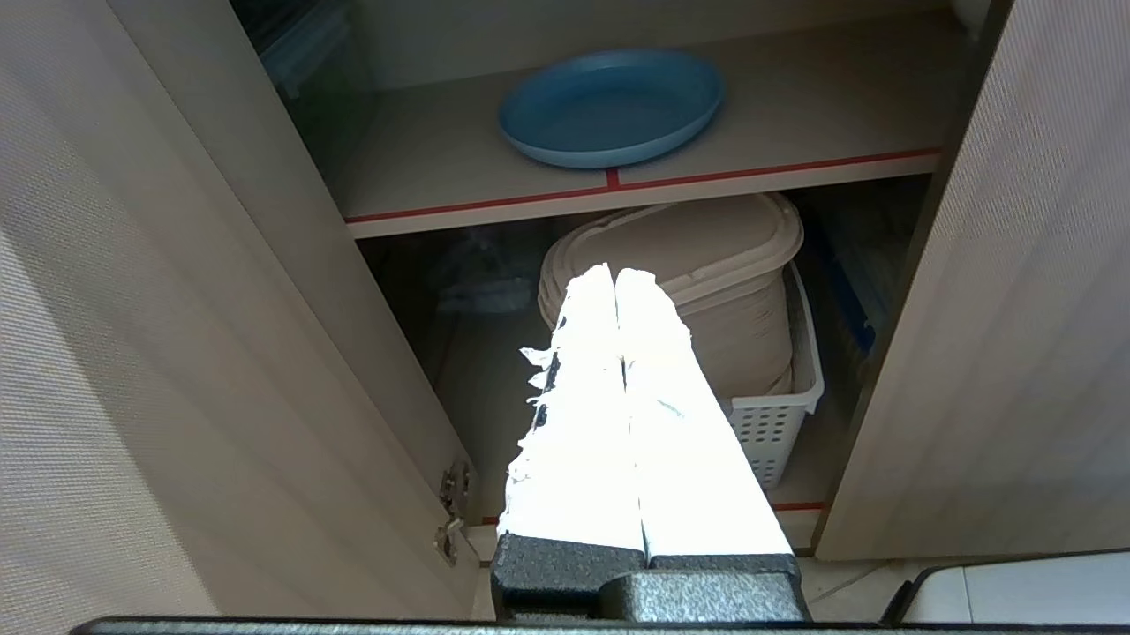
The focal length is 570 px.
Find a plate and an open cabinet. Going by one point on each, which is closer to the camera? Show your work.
Plate: pixel (613, 106), depth ≈ 53.2 cm
Open cabinet: pixel (177, 290), depth ≈ 29.1 cm
Comparison: 29.1 < 53.2
Closer: open cabinet
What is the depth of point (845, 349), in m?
0.646
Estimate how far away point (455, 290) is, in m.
0.997
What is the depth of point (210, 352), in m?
0.311
